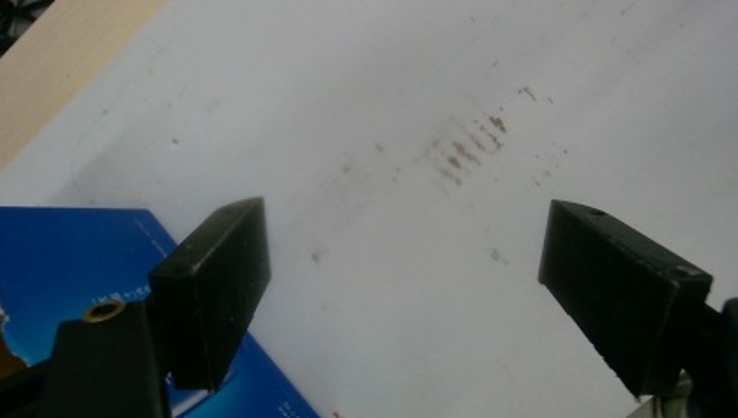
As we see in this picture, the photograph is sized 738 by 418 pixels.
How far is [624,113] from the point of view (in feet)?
0.960

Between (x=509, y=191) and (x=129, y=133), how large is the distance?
1.057ft

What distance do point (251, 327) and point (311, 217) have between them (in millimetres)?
104

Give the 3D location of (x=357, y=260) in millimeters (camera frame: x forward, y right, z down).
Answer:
(311, -9, 41)

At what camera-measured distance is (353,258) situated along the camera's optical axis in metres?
0.312

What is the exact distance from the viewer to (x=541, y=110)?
0.977 feet

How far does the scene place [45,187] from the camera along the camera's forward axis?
33.6 cm

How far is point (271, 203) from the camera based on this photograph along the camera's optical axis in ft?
1.040

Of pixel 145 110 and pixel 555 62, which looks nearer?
pixel 555 62

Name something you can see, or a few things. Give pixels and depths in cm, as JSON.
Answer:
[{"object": "stained sheet", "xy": [408, 173], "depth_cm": 30.7}]

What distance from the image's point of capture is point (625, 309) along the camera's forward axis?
0.075 m

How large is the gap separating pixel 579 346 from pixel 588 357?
0.011 m

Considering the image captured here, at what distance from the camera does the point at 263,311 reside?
318 mm

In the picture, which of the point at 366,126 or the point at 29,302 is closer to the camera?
the point at 29,302

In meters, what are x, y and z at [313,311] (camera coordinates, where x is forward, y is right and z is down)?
(0.315, -0.046, 0.084)

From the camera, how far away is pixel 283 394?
297 millimetres

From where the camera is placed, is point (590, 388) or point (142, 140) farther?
point (142, 140)

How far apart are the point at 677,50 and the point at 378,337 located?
31.9 cm
